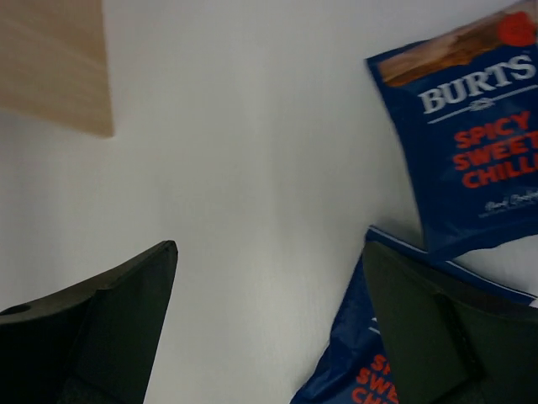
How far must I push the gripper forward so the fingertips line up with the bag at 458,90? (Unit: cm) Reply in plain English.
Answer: To be level with the bag at 458,90, the gripper must still advance 16.1 centimeters.
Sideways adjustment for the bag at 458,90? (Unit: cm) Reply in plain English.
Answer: Compared with the fingertips, the bag at 458,90 sits off to the side by 15.4 centimeters right.
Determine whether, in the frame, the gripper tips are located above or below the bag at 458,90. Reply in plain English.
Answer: In the frame, the gripper tips are below the bag at 458,90.
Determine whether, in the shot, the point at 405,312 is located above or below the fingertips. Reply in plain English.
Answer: In the shot, the point at 405,312 is below the fingertips.
